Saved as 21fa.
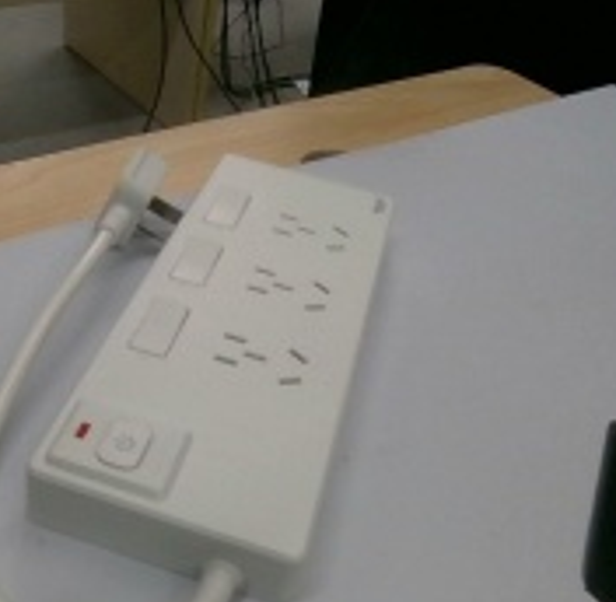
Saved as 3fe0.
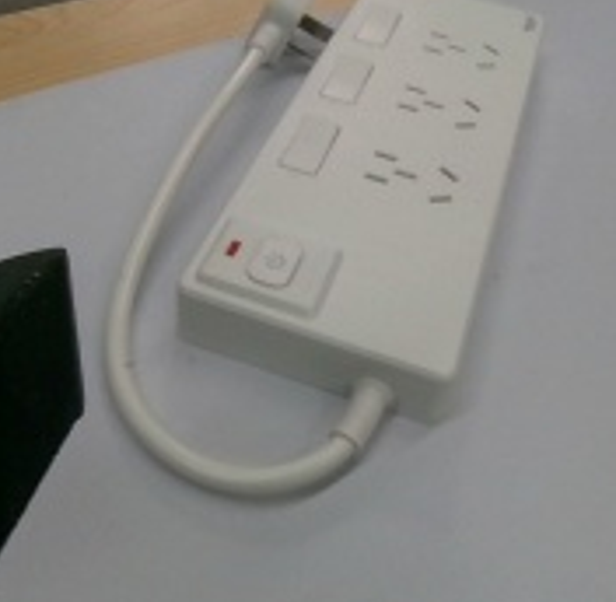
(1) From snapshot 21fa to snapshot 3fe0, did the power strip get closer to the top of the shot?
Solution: yes
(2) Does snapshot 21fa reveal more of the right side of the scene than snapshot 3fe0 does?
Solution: yes
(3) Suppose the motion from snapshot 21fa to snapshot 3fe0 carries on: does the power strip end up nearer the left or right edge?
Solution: right
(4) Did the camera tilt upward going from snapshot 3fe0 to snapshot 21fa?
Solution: yes
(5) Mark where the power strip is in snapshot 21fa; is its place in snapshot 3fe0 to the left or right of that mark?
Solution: right
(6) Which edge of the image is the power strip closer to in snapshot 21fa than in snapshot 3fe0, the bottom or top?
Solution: bottom
